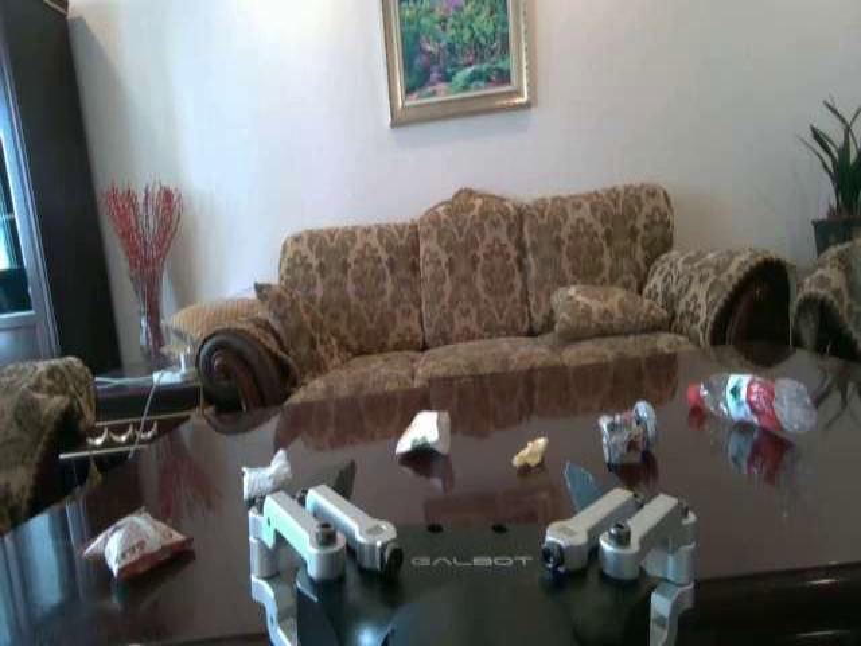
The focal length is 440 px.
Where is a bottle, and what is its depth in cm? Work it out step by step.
Pixel: (778, 404)
Opposite edges: (687, 393), (814, 409)
Apparent size = √((814 - 687)² + (409 - 393)²) = 128 px
Physical size ≈ 21.4 cm
Depth = focal length × physical size / apparent size = 440 × 21.4 / 128 = 73.6 cm
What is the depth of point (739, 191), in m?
2.450
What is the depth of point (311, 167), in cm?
256.9
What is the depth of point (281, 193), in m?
2.588
